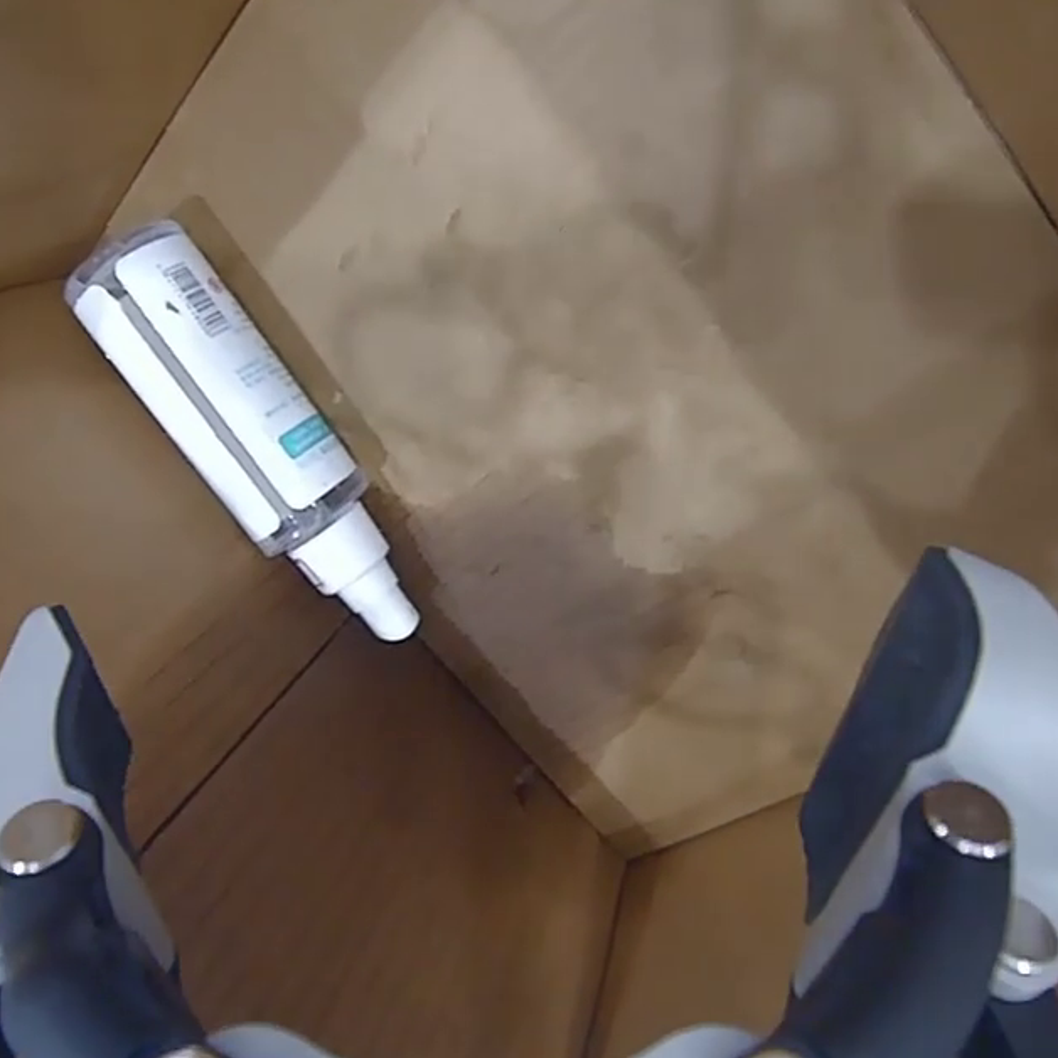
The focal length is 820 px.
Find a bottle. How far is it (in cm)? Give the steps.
Pixel: (235, 410)
Opposite edges: (107, 243), (404, 639)
Apparent size = √((404 - 107)² + (639 - 243)²) = 495 px
Physical size ≈ 14.3 cm
Depth = focal length × physical size / apparent size = 820 × 14.3 / 495 = 23.7 cm
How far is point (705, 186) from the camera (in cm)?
19.9
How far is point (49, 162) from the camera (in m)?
0.20
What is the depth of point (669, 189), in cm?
20.2
